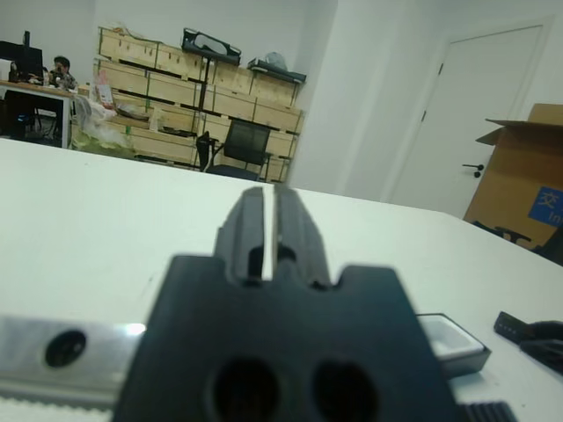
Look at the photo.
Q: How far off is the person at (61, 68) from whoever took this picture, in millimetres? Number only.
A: 2742
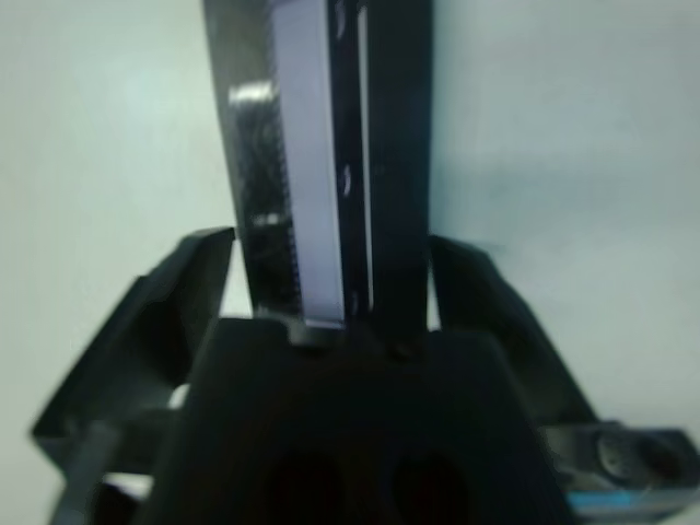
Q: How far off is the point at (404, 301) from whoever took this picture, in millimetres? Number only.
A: 102
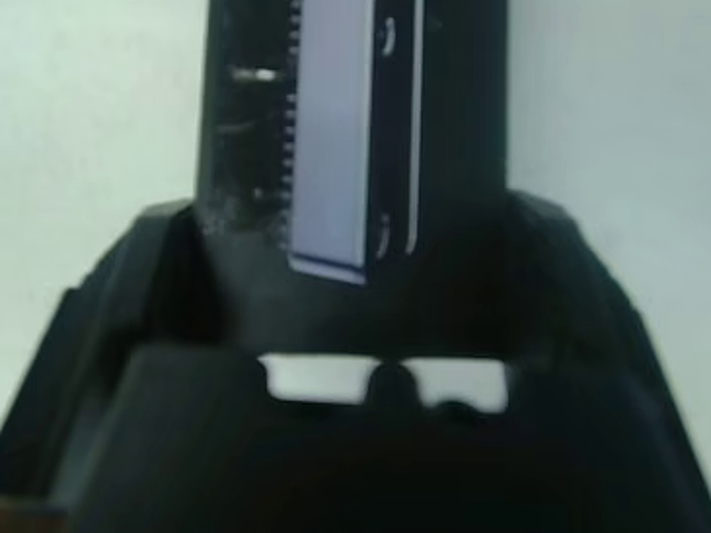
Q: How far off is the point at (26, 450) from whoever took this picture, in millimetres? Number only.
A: 65
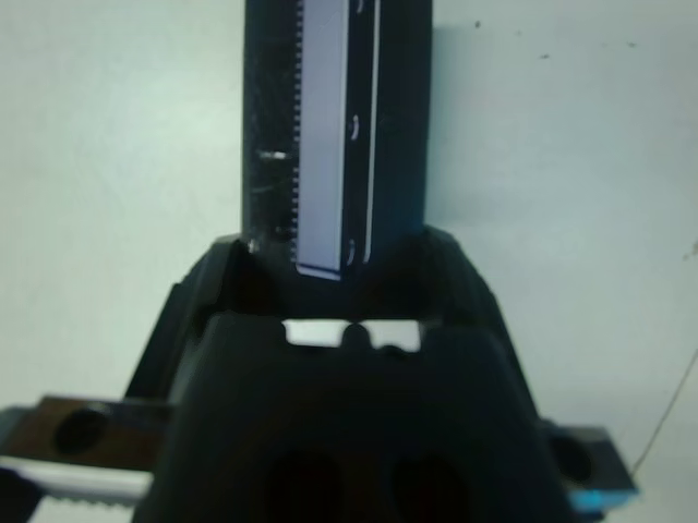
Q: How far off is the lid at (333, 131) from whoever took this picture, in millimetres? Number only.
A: 91
